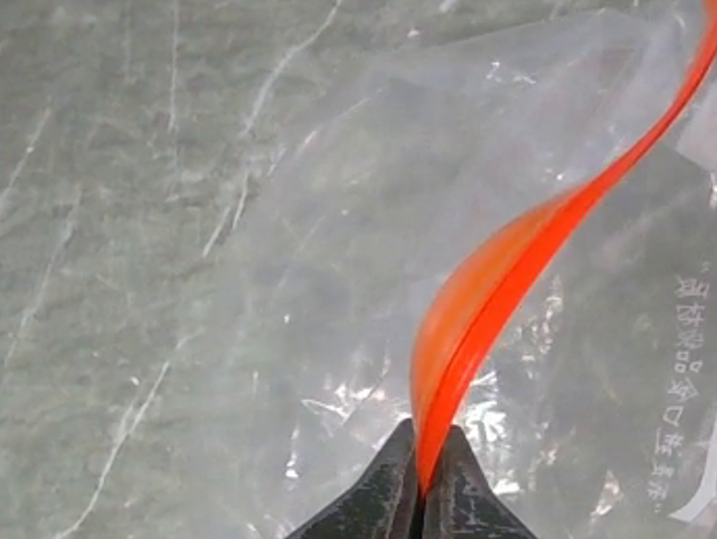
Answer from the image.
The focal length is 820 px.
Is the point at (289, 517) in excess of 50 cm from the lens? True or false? false
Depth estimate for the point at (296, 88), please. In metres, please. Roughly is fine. 0.38
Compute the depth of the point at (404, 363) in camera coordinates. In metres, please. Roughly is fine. 0.35
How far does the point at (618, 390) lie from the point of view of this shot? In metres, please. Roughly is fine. 0.32
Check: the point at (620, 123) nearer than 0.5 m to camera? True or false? true
